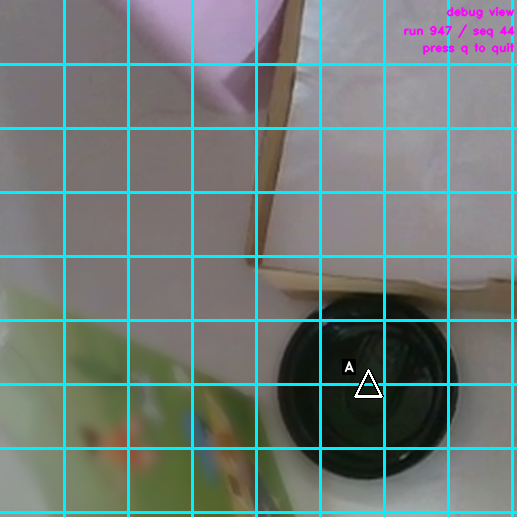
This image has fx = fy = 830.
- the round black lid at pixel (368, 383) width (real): 9.0 cm
